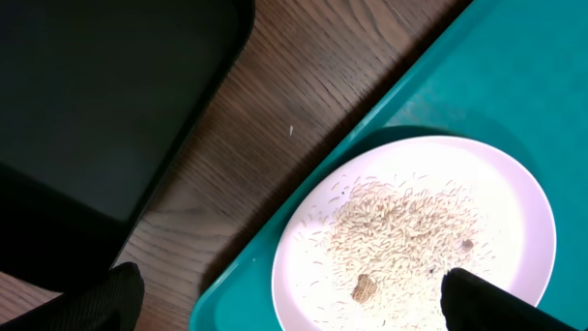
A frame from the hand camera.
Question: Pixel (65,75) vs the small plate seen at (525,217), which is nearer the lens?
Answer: pixel (65,75)

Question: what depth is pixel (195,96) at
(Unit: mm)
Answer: 181 millimetres

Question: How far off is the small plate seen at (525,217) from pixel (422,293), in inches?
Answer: 3.3 inches

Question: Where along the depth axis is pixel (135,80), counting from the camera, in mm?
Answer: 175 millimetres

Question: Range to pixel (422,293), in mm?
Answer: 216 millimetres

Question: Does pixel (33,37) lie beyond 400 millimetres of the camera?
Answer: no

